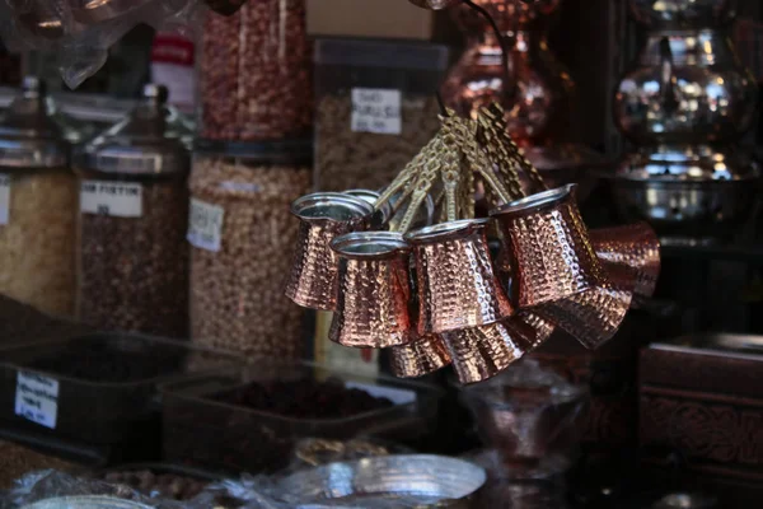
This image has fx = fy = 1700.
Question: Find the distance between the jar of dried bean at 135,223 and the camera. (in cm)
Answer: 185 centimeters.

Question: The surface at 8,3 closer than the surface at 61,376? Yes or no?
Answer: Yes.

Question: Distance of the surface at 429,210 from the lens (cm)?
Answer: 122 centimeters.

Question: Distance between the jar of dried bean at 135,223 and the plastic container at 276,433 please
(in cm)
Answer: 42 centimeters.

